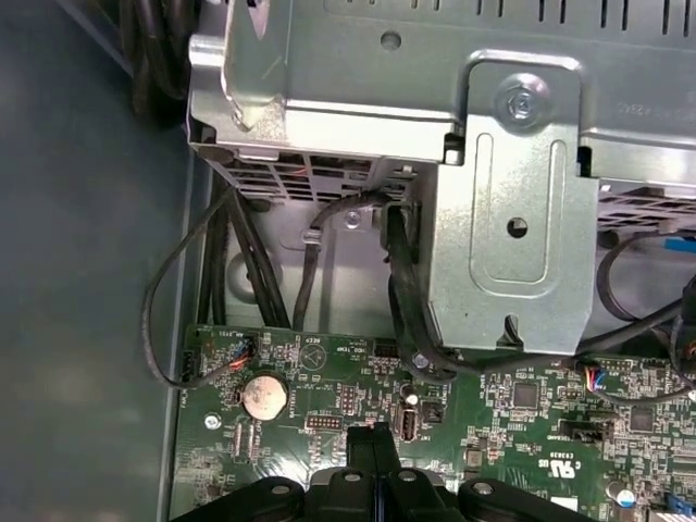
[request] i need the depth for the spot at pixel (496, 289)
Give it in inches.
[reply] around 5 inches
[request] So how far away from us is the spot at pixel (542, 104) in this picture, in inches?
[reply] around 5 inches
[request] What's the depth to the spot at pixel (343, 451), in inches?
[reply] around 8 inches
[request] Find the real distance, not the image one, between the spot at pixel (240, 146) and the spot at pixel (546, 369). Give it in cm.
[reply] around 17 centimeters
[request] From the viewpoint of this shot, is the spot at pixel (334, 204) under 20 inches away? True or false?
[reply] true
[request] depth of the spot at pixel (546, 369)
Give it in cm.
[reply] around 21 centimeters
